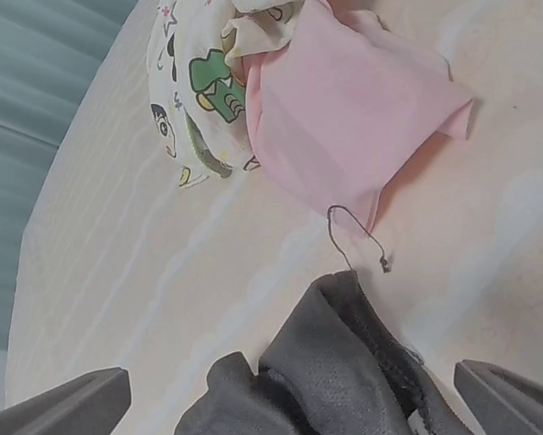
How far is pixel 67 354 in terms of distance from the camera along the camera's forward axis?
0.434 metres

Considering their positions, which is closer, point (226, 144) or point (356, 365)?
point (356, 365)

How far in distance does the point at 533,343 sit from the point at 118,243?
386mm

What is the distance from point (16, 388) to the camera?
70.7 centimetres

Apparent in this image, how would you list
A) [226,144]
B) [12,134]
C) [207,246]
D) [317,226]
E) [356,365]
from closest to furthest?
[356,365] < [317,226] < [226,144] < [207,246] < [12,134]

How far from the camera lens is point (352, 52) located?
12.8 centimetres

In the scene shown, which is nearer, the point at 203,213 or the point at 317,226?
the point at 317,226

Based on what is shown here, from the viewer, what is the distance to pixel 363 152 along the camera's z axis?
0.132m

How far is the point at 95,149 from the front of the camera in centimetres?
63.3

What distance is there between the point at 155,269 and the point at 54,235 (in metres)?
0.562

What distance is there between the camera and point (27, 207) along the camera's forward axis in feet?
5.175

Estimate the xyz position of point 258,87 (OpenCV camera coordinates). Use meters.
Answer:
(-0.007, -0.071, 0.187)

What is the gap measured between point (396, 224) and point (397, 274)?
21 mm

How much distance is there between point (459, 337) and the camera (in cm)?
11.5

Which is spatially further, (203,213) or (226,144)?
(203,213)

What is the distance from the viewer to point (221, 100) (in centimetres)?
19.6

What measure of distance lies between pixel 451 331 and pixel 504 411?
0.180ft

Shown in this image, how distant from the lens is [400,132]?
0.122 m

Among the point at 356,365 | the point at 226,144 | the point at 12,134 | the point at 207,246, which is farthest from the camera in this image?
the point at 12,134

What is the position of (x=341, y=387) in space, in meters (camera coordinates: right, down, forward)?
(0.026, 0.063, 0.124)

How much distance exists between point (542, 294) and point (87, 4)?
5.108ft

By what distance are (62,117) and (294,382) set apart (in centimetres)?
160.8

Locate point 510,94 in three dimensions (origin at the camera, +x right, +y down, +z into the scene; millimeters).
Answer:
(94, -47, 119)
